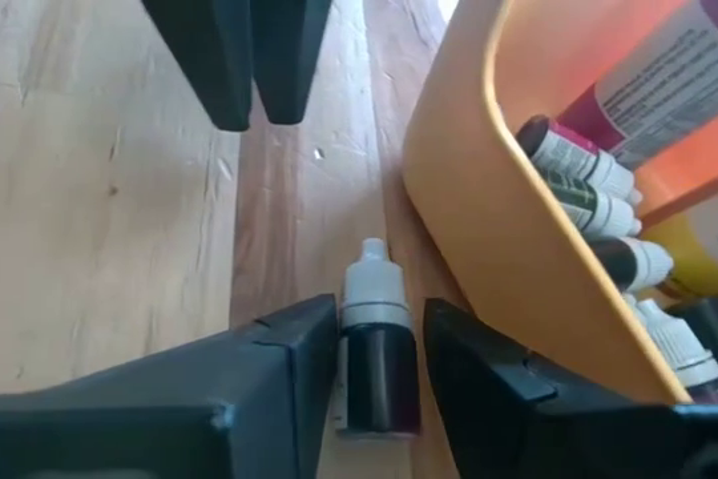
State the lateral offset of the white cap at (694, 365) with respect to the gripper tips.
=> 0.078 m right
The white cap at (694, 365) is how far from the camera?
=> ~0.106 m
